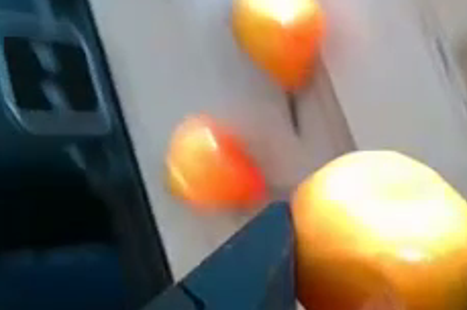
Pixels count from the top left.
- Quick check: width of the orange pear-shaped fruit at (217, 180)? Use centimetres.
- Maybe 3.0 centimetres.
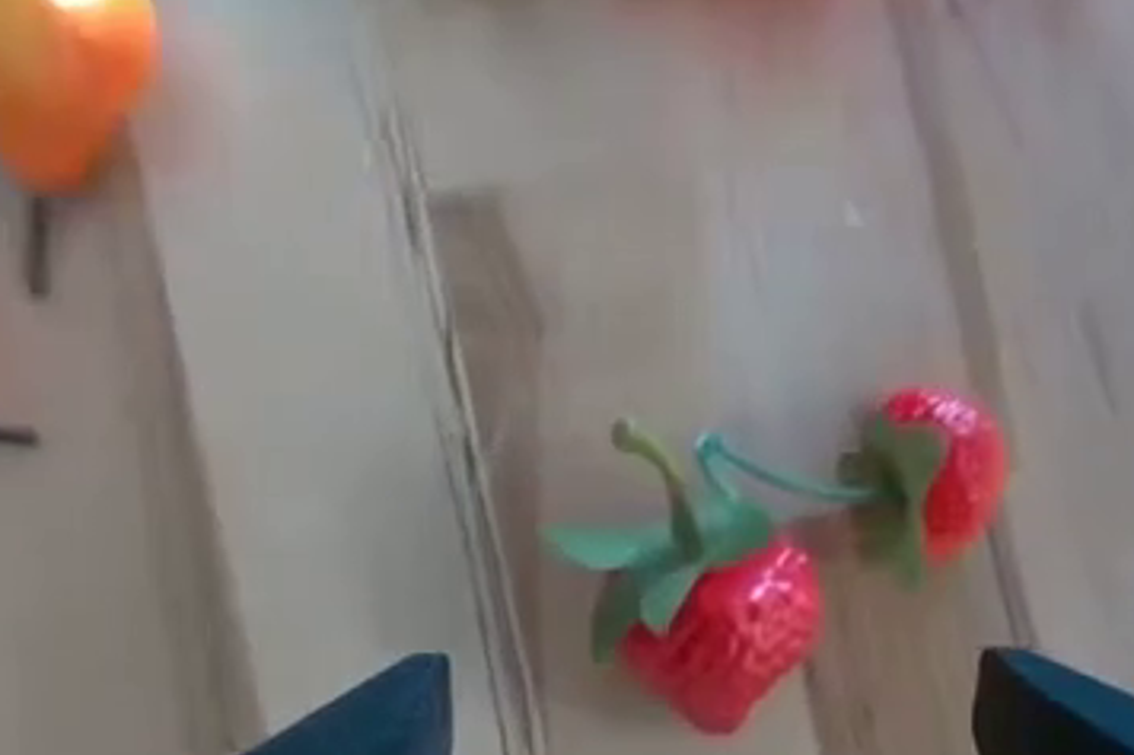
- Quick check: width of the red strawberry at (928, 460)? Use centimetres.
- Maybe 2.2 centimetres.
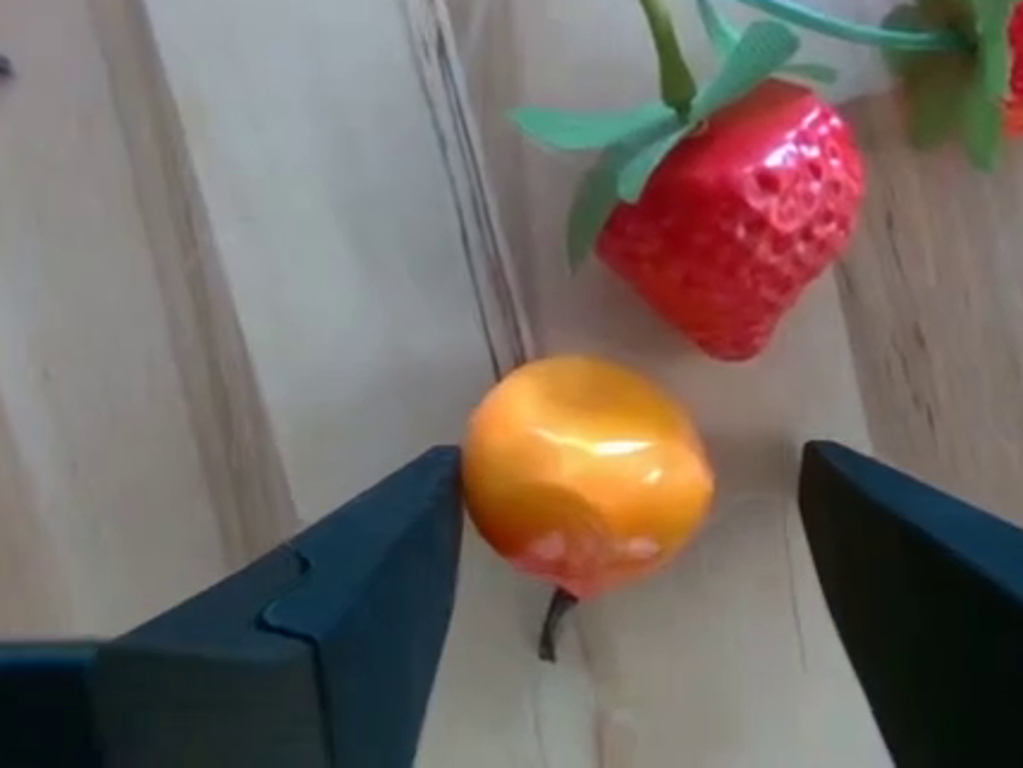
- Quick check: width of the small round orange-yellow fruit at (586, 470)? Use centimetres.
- Maybe 2.9 centimetres.
